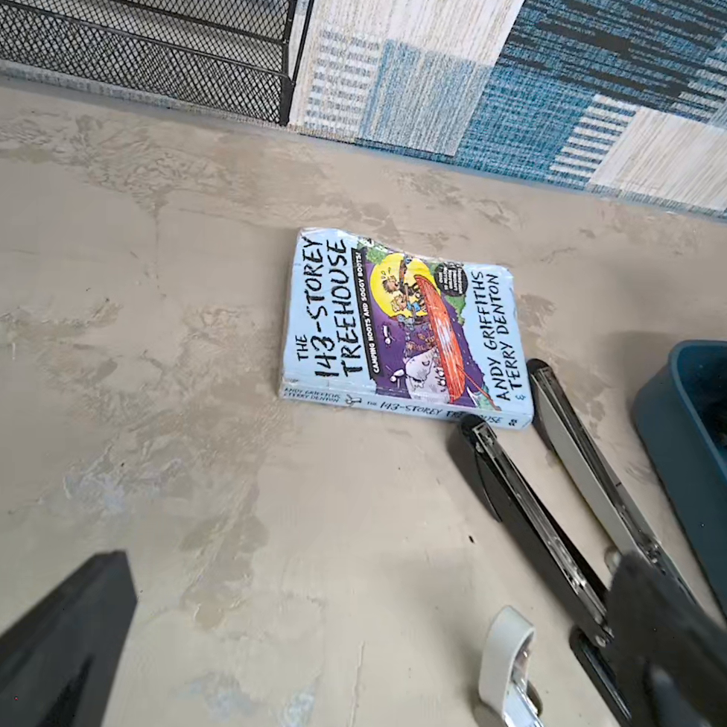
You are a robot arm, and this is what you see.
To withdraw sideways from the stapler at pixel x=532, y=510, should the gripper move to the left or to the right?
Left.
OK, so which way does the paperback book at pixel x=398, y=330 need to be slid to line up with the gripper, left or right in this view?
Left.
To place the paperback book at pixel x=398, y=330 at the stapler at pixel x=532, y=510, would a person move it down or up in the picture?
Down.
Quick check: if the gripper pushes 60cm straight ahead, do the fingertips go beyond the paperback book at pixel x=398, y=330?
Yes.
